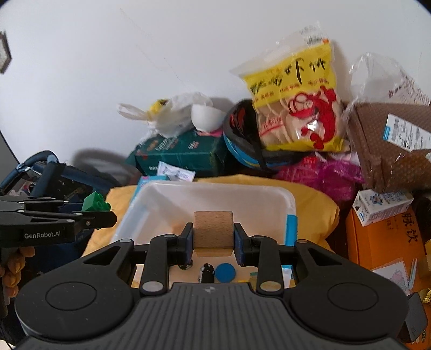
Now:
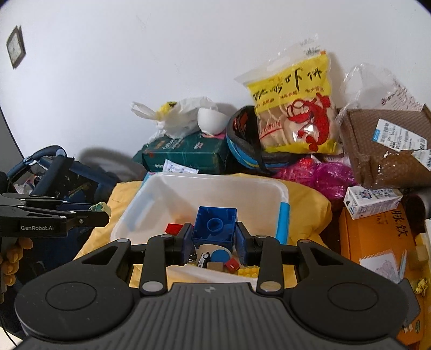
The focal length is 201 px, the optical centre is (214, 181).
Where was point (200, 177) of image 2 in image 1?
[196, 185]
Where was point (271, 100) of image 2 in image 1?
[270, 93]
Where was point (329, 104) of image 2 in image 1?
[335, 98]
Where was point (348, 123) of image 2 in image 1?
[356, 120]
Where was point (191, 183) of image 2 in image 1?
[187, 191]
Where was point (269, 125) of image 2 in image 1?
[269, 121]
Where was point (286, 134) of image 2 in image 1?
[288, 131]
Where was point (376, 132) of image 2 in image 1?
[387, 129]
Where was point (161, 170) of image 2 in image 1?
[155, 172]
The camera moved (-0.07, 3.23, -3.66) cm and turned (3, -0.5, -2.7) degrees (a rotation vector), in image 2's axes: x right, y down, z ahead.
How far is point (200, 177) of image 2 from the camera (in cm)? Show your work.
In image 1: (196, 185)
Lens distortion: small
Corrected for the turn = (196, 185) rotated by (-3, 0.5, 2.7) degrees = (197, 195)
Disparity in y = 195 - 177 = 18 px
Pixels from centre = 195 - 181 = 14 px
Depth = (focal length * move down - pixels from centre * move ahead) / disparity = (201 * 3.23 - 14 * (-3.66)) / 18 = (649.23 - (-51.24)) / 18 = 700.47 / 18 = 38.9 cm
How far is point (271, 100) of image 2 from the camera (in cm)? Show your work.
In image 1: (270, 93)
Lens distortion: too large to triangulate
Depth by eye ~ 48.5 cm
